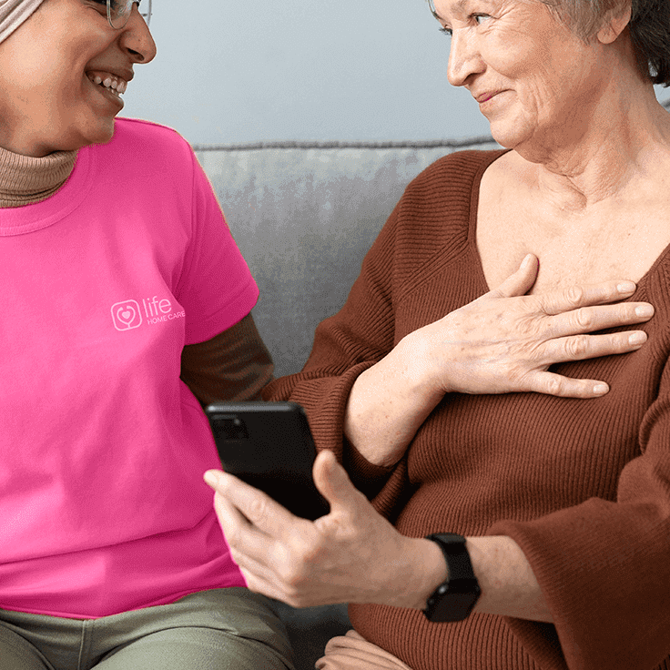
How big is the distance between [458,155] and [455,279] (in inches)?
8.5

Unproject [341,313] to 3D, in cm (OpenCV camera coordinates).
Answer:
(1, -3, 149)

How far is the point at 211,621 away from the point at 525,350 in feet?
1.64

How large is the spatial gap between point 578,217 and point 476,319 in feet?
0.58

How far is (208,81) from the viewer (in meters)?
1.97

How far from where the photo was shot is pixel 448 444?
1.28 m

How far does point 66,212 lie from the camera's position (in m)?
1.30

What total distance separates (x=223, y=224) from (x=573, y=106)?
0.49m

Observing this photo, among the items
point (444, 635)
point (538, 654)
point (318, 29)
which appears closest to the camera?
point (538, 654)

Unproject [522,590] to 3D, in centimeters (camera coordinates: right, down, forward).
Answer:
(17, 23, 100)

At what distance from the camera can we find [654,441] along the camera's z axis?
1.10 meters

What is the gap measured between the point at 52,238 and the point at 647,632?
778mm

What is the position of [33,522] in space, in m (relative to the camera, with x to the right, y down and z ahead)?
(-0.35, 0.22, 1.27)

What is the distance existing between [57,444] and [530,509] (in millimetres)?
542

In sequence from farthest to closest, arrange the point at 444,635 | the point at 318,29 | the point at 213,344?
the point at 318,29 > the point at 213,344 > the point at 444,635

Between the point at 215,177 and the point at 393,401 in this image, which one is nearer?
the point at 393,401

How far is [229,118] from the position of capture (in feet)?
6.56

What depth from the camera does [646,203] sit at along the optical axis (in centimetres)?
124

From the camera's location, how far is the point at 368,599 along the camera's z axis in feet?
3.31

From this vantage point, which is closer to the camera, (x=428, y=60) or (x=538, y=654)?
(x=538, y=654)

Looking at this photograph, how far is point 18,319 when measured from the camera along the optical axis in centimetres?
125

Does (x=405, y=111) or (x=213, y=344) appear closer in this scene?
(x=213, y=344)

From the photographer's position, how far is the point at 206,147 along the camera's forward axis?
175 cm
